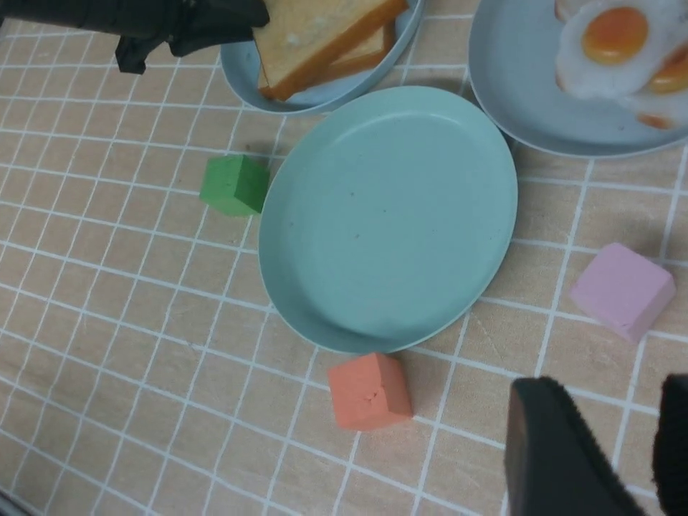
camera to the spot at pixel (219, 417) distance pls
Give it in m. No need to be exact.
0.46 metres
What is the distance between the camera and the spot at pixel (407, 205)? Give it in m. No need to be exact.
0.43 metres
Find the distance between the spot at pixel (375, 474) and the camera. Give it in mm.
387 millimetres
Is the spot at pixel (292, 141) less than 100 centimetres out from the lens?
Yes
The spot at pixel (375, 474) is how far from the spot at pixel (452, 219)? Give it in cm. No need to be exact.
16 centimetres
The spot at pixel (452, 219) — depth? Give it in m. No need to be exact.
0.41 metres
